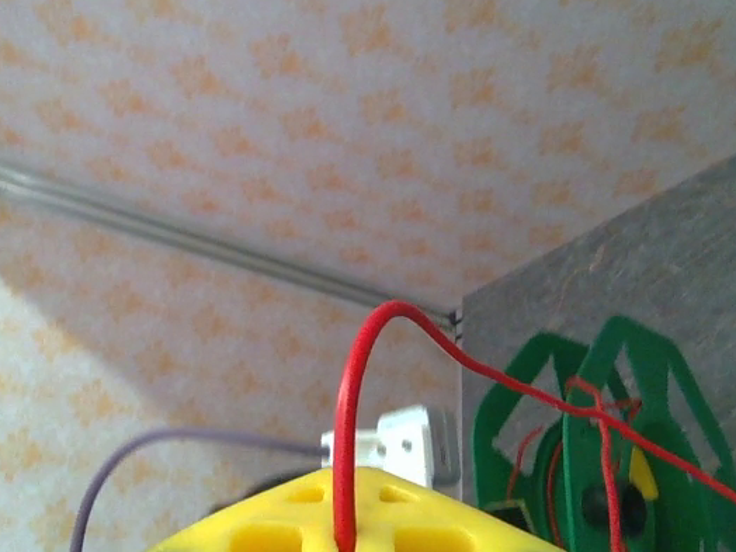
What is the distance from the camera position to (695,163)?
62.0 centimetres

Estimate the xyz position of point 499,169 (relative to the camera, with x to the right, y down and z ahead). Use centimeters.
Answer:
(15.5, -12.6, 65.5)

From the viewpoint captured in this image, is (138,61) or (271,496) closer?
(271,496)

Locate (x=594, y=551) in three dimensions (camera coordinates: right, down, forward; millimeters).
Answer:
(133, 161, 319)

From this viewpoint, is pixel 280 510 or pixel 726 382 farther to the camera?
pixel 726 382

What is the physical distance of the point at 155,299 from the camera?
76.1 cm

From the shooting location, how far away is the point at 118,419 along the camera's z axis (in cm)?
68.0

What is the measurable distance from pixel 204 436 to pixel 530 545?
724mm

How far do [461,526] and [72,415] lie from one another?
70.8 cm

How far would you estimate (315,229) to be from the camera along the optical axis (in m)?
0.797

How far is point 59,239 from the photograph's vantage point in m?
0.726

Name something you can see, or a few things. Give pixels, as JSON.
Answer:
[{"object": "red cable", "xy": [347, 422]}]

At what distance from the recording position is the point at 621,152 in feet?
2.021

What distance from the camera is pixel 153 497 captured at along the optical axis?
2.186 ft

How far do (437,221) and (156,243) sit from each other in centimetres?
40.5

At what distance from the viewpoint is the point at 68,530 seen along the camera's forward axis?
0.609 meters

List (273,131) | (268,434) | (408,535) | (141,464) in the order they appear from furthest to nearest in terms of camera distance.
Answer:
(268,434)
(141,464)
(273,131)
(408,535)

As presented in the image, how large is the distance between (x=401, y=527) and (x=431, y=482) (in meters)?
0.229
